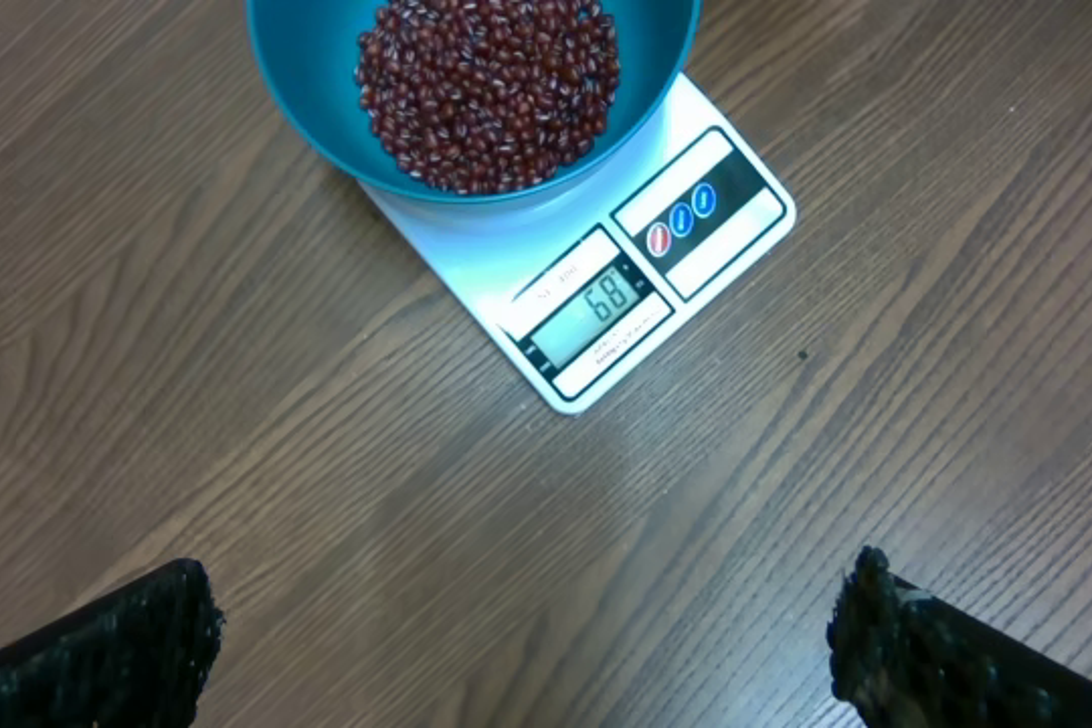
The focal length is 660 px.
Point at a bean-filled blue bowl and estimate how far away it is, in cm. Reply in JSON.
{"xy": [306, 31], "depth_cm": 27.1}
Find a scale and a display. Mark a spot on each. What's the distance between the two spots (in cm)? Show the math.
Scale: pixel (581, 265), depth ≈ 31.2 cm
Display: pixel (607, 300), depth ≈ 31.3 cm
Difference in the image plane ≈ 2.1 cm
Depth difference = 31.3 − 31.2 = 0.1 cm
Total distance = √(difference in the image plane² + depth difference²) = √(2.1² + 0.1²) = 2.1 cm
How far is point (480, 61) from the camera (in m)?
0.29
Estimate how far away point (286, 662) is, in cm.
32.3
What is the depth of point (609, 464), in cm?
32.3
